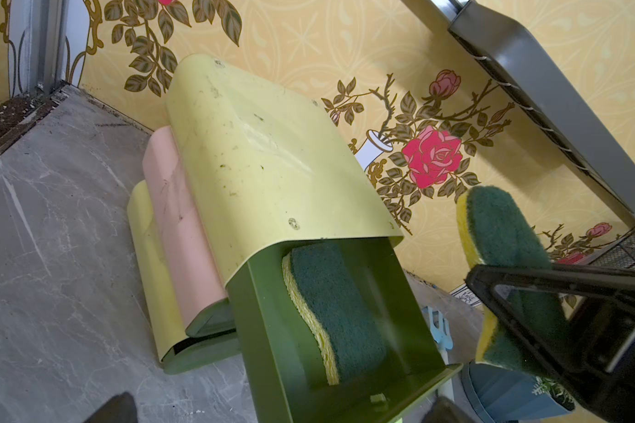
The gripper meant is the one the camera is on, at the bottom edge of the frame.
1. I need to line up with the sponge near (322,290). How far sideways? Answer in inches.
The side-to-side move that centers the gripper on the sponge near (322,290) is 1.7in to the right.
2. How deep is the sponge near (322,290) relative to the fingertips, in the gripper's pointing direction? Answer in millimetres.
Looking down the gripper's axis, the fingertips are behind the sponge near (322,290) by 158mm.
